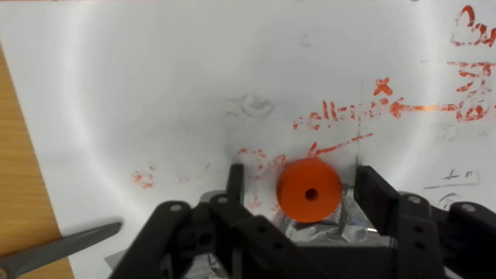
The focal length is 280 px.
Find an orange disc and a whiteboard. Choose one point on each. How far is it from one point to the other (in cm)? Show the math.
Orange disc: pixel (309, 191), depth ~ 16.3 cm
Whiteboard: pixel (173, 89), depth ~ 14.9 cm
Gap in the image plane ~ 9.3 cm
Depth gap = 16.3 - 14.9 = 1.4 cm
Distance = sqrt(gap in the image plane**2 + depth gap**2) = sqrt(9.3**2 + 1.4**2) = 9.4 cm
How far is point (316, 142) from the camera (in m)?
0.162
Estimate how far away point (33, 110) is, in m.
0.149
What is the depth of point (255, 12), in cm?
13.7
